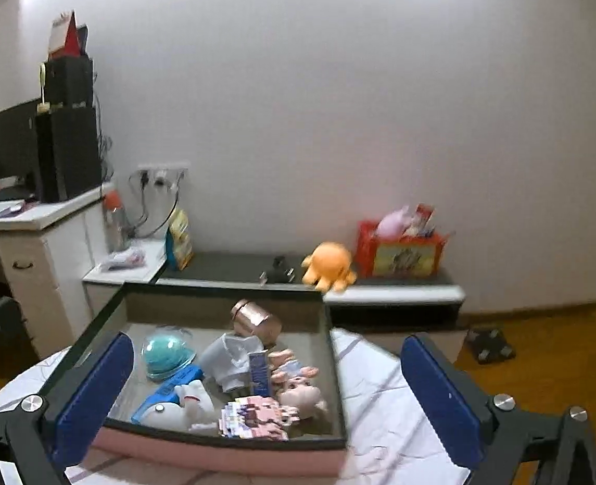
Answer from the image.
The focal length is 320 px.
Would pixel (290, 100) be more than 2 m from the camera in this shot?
No.
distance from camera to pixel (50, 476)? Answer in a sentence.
The depth of pixel (50, 476) is 0.036 m.
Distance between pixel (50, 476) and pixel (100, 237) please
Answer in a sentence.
The real-world distance between pixel (50, 476) and pixel (100, 237) is approximately 1.374 m.
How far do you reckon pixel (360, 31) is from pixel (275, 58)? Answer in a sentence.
The distance separating pixel (360, 31) and pixel (275, 58) is roughly 0.373 m.
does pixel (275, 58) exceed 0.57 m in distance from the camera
Yes.
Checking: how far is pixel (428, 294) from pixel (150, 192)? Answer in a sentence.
Pixel (428, 294) and pixel (150, 192) sit about 1.214 m from each other.
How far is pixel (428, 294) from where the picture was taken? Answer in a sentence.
Measured from the camera, pixel (428, 294) is 1.114 m away.
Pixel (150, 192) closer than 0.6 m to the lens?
No.
